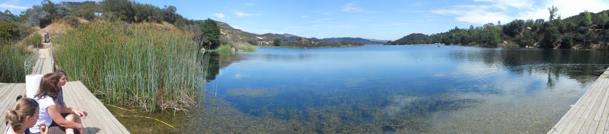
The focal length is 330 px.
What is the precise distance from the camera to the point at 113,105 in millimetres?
7012

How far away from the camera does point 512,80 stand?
13.8 meters

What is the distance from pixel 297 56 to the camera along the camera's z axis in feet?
112

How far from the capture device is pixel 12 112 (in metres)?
2.46

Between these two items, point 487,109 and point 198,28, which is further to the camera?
point 198,28

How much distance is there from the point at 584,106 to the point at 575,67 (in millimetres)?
15913

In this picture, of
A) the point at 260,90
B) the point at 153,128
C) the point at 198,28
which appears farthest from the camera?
the point at 198,28

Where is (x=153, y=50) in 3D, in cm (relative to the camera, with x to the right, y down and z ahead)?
(-299, -33, 660)

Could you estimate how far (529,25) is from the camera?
79125mm

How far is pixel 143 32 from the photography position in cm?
750

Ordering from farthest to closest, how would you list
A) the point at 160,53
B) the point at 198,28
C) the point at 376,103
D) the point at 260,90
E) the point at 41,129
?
1. the point at 198,28
2. the point at 260,90
3. the point at 376,103
4. the point at 160,53
5. the point at 41,129

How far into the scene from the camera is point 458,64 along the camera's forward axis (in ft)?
72.6

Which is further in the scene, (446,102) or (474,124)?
(446,102)

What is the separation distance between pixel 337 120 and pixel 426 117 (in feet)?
6.57

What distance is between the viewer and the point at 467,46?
254ft

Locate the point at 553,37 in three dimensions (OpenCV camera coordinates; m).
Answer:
(42.60, -5.08, 56.81)

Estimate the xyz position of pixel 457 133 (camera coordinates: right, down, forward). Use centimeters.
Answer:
(274, 118, 595)

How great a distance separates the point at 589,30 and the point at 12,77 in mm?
74762

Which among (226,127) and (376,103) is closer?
(226,127)

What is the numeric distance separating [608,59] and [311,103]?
2990cm

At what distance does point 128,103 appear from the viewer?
7.11 meters

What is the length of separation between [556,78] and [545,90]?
466 cm

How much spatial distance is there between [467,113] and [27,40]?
2644cm
